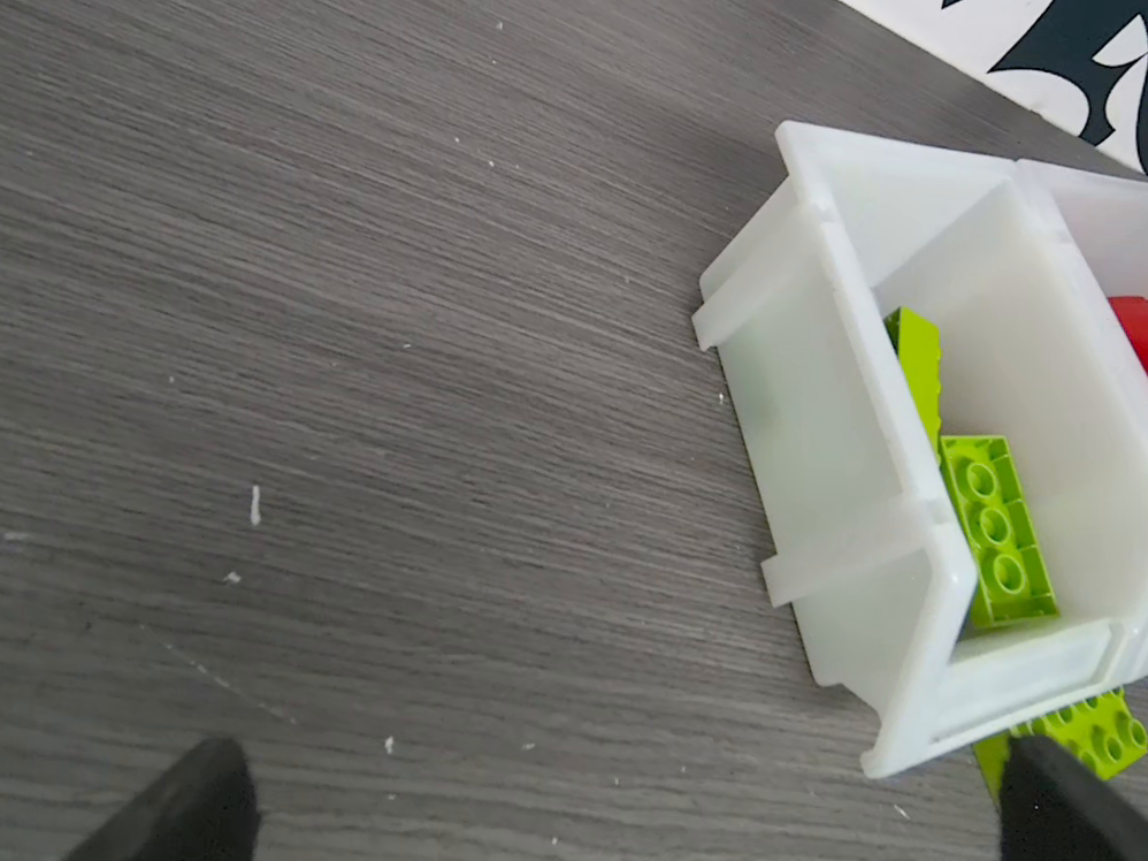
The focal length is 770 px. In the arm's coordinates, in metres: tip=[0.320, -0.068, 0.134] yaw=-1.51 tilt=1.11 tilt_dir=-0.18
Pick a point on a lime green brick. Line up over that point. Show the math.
Lime green brick: at (1091, 729)
Spot straight below the gripper: (393, 847)
Error right in the picture ≈ 0.234 m
Error up in the picture ≈ 0.035 m
Picture right, in the arm's axes = (cos(yaw), sin(yaw)) = (cos(-1.51), sin(-1.51)) = (0.061, -0.998)
Picture up, in the arm's axes = (-sin(yaw), cos(yaw)) = (0.998, 0.061)
Move = error right * picture right + error up * picture up = 0.234 * (0.061, -0.998) + 0.035 * (0.998, 0.061) = (0.049, -0.231) m
Goal = tip + move = (0.320, -0.068) + (0.049, -0.231) = (0.369, -0.299) m
Length of the move = sqrt(0.049^2 + (-0.231)^2) = 0.236 m
Lined up already (within 0.02 m)? 0.236 >= 0.02, so no
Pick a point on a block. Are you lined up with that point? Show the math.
Block: at (1015, 594)
Spot straight below the gripper: (393, 847)
Error right in the picture ≈ 0.201 m
Error up in the picture ≈ 0.072 m
Picture right, in the arm's axes = (cos(yaw), sin(yaw)) = (cos(-1.51), sin(-1.51)) = (0.061, -0.998)
Picture up, in the arm's axes = (-sin(yaw), cos(yaw)) = (0.998, 0.061)
Move = error right * picture right + error up * picture up = 0.201 * (0.061, -0.998) + 0.072 * (0.998, 0.061) = (0.084, -0.196) m
Goal = tip + move = (0.320, -0.068) + (0.084, -0.196) = (0.404, -0.264) m
Length of the move = sqrt(0.084^2 + (-0.196)^2) = 0.213 m
Lined up (within 0.02 m)? 0.213 >= 0.02, so no
